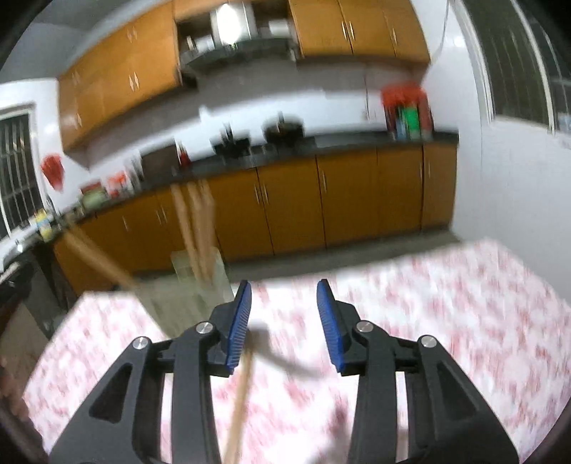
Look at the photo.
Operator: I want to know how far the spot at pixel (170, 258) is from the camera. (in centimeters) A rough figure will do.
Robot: Approx. 162 cm.
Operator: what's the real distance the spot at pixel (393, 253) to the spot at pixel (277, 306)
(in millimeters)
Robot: Approx. 1350 mm.
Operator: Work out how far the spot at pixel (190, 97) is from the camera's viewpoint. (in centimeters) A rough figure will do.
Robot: Approx. 160 cm.
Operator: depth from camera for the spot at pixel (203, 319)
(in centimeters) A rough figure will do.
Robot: Approx. 27 cm.
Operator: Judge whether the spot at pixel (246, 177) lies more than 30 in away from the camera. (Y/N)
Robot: Y.
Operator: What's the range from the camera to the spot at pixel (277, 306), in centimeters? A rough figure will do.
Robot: Approx. 39 cm.
